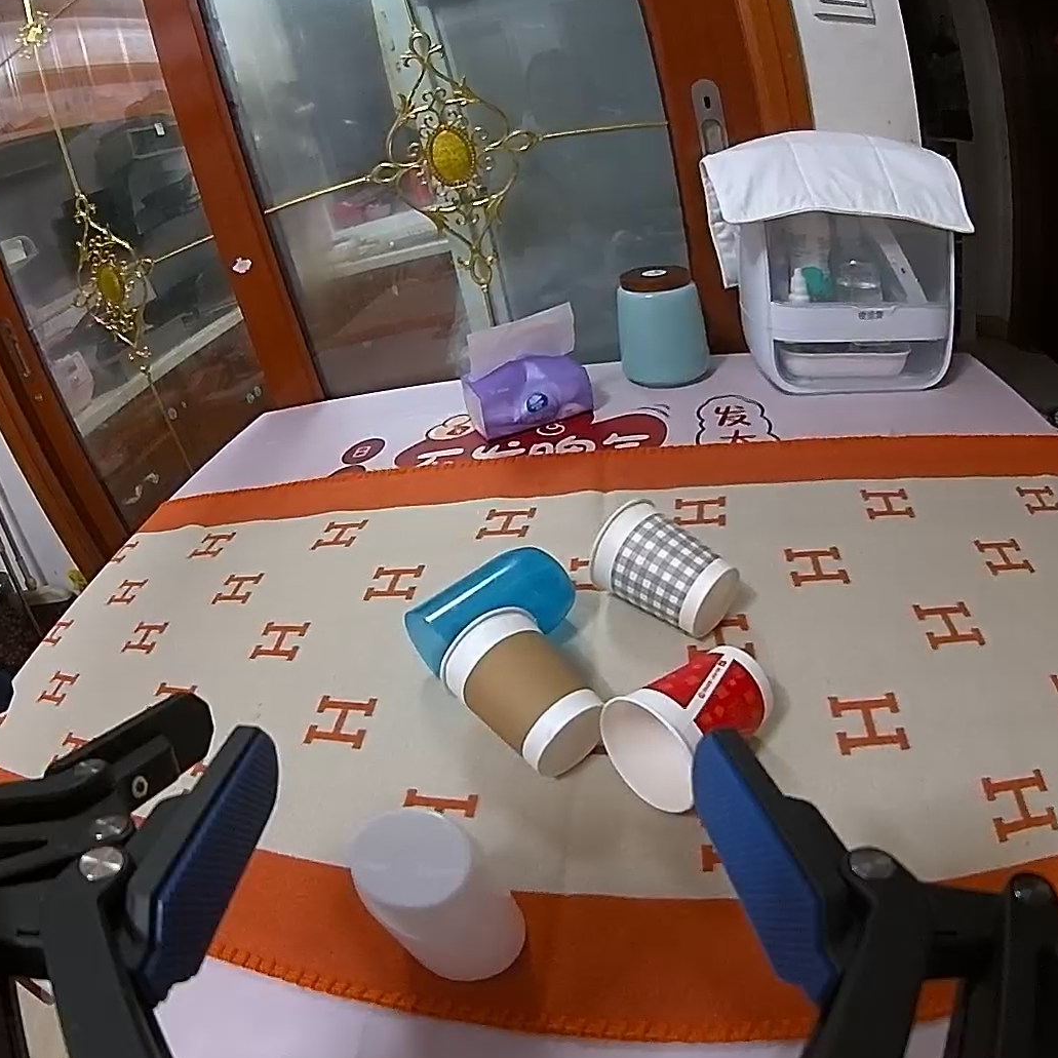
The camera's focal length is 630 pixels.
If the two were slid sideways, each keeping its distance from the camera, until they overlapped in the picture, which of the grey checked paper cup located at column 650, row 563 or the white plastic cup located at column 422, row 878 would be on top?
The white plastic cup.
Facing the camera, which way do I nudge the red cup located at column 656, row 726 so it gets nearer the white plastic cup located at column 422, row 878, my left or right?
Right.
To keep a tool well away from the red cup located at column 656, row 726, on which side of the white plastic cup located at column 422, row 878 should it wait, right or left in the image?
Left.
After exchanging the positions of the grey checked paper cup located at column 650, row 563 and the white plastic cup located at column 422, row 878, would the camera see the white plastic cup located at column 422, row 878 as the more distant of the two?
Yes.
